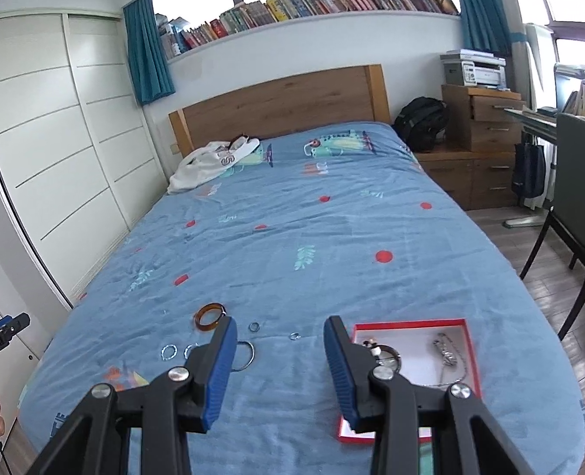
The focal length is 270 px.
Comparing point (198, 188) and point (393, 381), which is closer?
point (393, 381)

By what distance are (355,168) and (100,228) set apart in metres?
1.445

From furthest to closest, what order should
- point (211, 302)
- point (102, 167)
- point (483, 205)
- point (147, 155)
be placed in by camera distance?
point (147, 155), point (483, 205), point (102, 167), point (211, 302)

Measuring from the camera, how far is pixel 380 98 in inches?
62.01

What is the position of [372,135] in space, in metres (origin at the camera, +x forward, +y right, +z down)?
(1.388, 0.449, -0.574)

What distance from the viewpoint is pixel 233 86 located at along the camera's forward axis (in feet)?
5.470

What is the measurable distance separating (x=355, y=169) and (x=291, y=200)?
0.366 meters

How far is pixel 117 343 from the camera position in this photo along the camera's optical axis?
53.9 centimetres

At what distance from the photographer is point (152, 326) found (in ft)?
1.876

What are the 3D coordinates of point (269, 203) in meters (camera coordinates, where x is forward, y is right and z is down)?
(1.024, -0.087, -0.130)

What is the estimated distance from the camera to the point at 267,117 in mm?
1729

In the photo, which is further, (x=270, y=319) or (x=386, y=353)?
(x=270, y=319)

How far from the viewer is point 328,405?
35.1 cm

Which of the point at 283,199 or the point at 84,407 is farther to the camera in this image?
the point at 283,199

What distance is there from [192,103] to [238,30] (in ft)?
2.148

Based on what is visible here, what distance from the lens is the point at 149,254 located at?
904mm

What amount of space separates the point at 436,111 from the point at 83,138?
217.7 centimetres

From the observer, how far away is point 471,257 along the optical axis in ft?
1.798

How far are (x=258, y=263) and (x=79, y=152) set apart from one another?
1346 millimetres

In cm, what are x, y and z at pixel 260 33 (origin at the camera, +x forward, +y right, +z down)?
(145.3, -19.6, -142.3)

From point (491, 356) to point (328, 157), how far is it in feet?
3.984

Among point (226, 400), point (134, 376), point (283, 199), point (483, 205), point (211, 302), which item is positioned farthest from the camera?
point (483, 205)

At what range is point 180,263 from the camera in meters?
0.796
